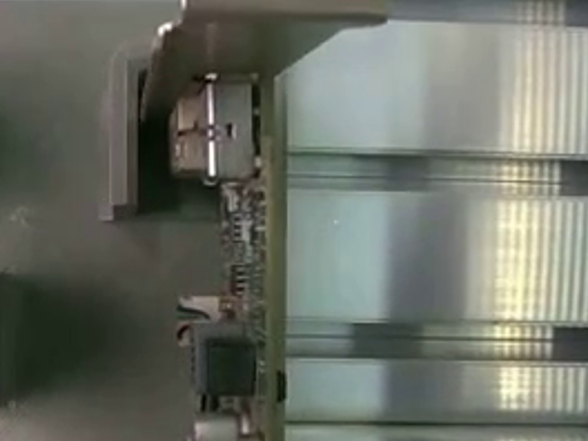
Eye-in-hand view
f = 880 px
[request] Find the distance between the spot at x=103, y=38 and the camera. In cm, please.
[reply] 20.0 centimeters
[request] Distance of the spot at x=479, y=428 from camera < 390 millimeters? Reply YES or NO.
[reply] YES
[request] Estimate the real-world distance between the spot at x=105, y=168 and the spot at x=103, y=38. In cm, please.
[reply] 2.9 centimeters
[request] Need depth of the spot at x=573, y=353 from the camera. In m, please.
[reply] 0.219 meters
